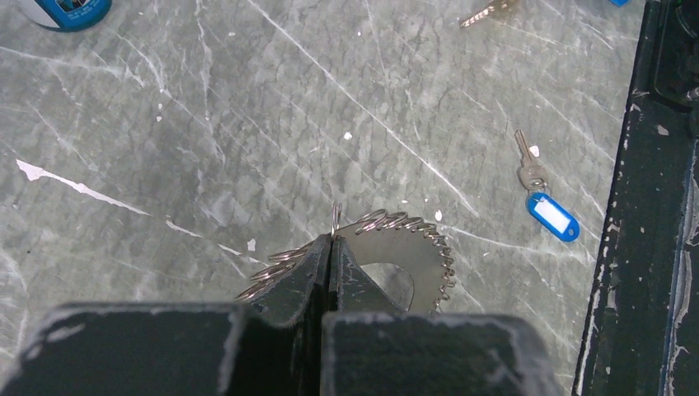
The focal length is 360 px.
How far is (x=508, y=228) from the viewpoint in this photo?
28.1 centimetres

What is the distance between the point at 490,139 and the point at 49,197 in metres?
0.337

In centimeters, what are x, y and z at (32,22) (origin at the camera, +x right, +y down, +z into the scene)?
(-24.8, -13.9, 27.7)

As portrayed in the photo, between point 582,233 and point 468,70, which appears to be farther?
point 468,70

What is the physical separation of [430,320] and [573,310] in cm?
29.8

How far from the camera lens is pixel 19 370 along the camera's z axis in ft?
0.100

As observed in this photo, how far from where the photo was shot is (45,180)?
249 millimetres

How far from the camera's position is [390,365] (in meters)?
0.031

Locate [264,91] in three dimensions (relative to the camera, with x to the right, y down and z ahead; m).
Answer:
(-0.068, -0.087, 0.286)

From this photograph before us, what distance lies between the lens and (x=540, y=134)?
0.306 meters

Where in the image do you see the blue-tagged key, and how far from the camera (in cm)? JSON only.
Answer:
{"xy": [546, 207], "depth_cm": 28.6}

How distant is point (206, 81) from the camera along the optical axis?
0.927 ft

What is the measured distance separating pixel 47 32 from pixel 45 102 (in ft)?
0.202

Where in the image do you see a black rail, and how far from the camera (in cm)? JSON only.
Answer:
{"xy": [651, 207], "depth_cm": 29.9}

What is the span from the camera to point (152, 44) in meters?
0.285

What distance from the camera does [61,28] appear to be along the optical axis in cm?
27.3

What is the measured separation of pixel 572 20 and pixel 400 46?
18.1 cm

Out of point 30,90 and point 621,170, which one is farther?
point 621,170
